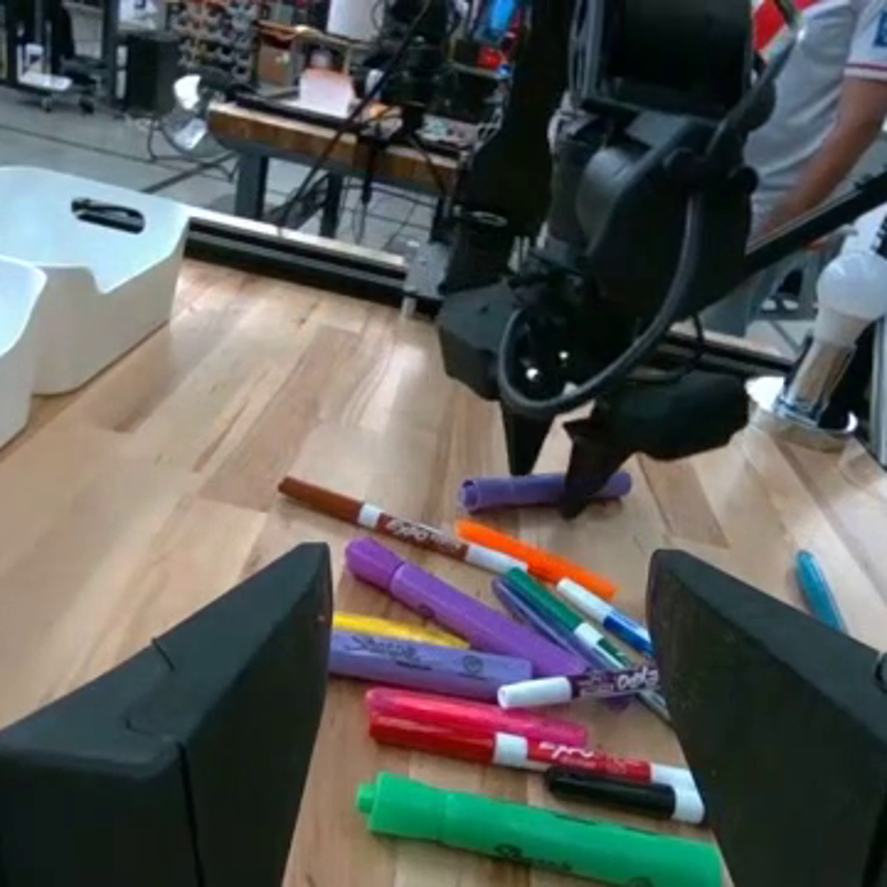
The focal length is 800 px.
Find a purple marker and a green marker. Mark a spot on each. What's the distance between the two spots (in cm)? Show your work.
Purple marker: pixel (410, 582), depth ≈ 36.2 cm
Green marker: pixel (590, 848), depth ≈ 25.4 cm
Difference across the image ≈ 9.1 cm
Depth difference = 36.2 - 25.4 = 10.8 cm
Straight-line distance = sqrt(difference across the image^2 + depth difference^2) = sqrt(9.1^2 + 10.8^2) = 14.1 cm
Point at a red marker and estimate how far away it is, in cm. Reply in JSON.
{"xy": [503, 750], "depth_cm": 28.9}
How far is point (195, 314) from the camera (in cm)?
62.4
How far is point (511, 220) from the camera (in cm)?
69.3
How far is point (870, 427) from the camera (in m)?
0.688
